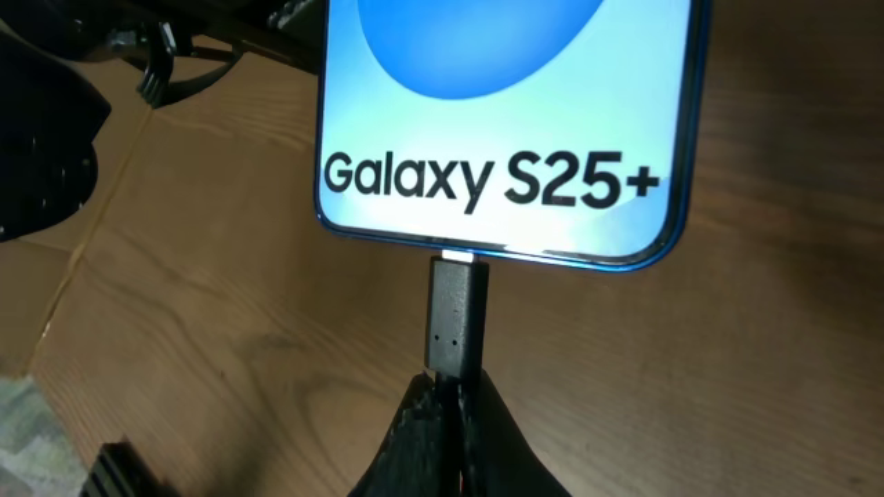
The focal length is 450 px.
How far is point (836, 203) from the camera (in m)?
0.233
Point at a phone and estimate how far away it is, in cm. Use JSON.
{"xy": [507, 112], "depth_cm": 7.6}
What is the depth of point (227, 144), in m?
0.584
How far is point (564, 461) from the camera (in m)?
0.263
